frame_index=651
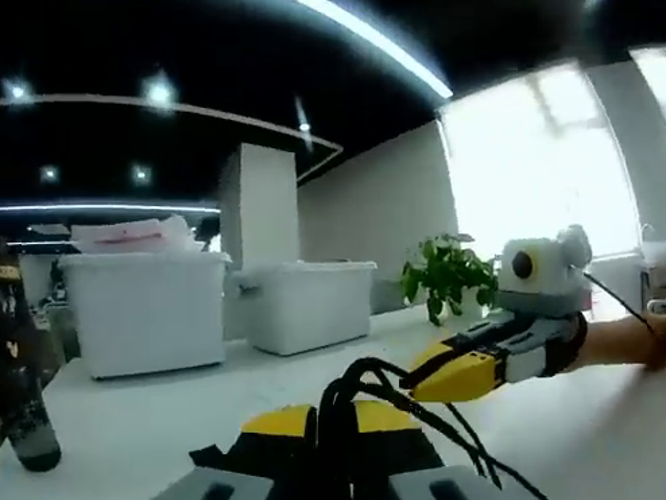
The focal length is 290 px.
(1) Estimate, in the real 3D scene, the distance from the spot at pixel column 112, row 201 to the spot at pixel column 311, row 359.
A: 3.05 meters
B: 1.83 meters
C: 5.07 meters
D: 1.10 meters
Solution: C
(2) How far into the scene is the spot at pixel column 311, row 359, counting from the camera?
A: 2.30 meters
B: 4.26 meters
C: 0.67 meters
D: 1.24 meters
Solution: C
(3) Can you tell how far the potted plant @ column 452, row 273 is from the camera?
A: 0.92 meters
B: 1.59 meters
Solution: A
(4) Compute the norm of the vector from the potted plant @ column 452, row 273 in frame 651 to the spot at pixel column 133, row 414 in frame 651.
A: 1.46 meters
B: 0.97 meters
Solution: B
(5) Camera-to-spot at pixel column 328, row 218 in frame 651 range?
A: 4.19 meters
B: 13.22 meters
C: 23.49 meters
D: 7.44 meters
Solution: A
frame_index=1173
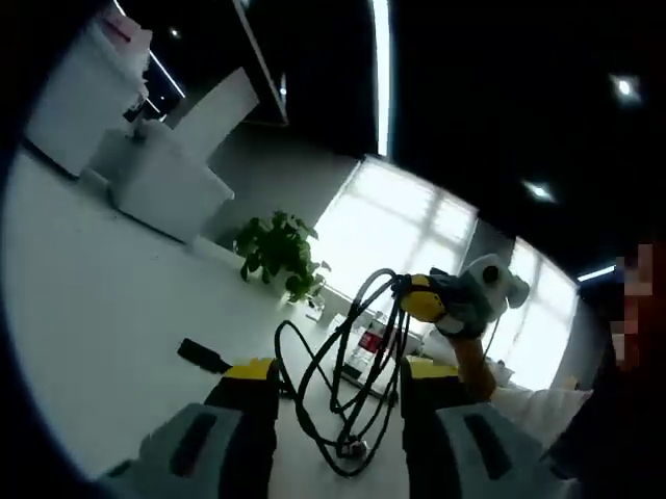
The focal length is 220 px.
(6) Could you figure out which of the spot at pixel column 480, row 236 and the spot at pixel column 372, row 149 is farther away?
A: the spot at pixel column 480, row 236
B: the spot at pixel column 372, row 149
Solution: B
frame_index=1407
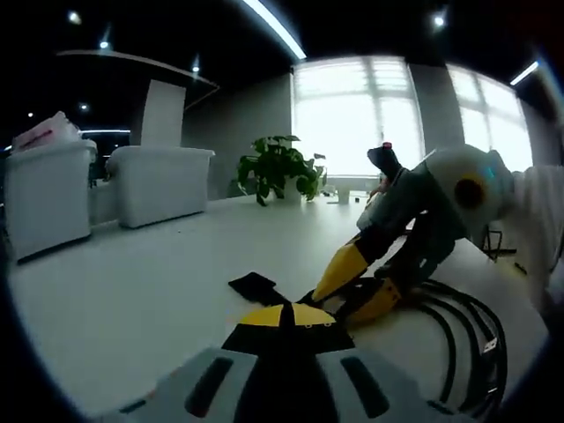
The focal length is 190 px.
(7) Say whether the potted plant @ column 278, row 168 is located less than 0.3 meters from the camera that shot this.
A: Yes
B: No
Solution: B
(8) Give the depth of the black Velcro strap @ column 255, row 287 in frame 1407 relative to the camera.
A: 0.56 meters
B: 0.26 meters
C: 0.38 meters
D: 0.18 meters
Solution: D
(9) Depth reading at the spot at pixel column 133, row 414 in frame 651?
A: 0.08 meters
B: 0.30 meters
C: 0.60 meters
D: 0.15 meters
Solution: B
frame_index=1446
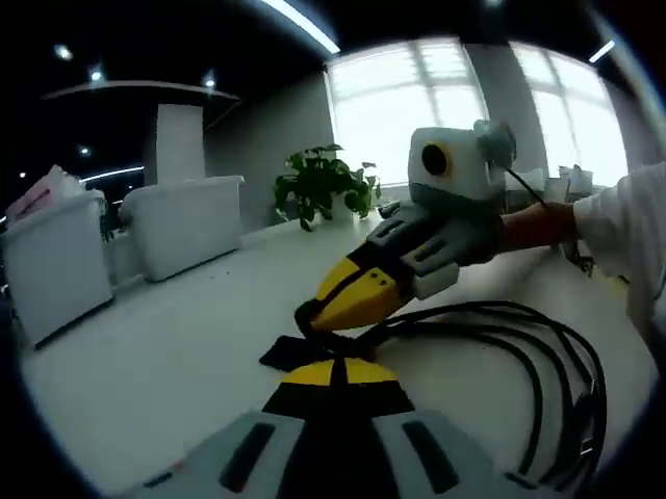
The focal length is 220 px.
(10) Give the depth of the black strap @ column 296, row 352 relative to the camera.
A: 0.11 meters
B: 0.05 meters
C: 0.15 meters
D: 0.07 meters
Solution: C
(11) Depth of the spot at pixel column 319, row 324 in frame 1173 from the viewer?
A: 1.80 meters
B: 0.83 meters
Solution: B
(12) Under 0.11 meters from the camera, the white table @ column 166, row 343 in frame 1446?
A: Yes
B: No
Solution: B
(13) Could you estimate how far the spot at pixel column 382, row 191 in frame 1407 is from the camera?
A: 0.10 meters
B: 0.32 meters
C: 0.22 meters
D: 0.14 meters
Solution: D
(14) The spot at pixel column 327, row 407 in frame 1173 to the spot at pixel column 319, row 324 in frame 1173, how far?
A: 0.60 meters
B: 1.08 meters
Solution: A
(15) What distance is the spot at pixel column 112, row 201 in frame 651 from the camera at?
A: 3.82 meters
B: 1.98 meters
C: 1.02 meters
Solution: A
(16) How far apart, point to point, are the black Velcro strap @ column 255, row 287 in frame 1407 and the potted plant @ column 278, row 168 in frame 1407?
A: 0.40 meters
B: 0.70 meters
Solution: B
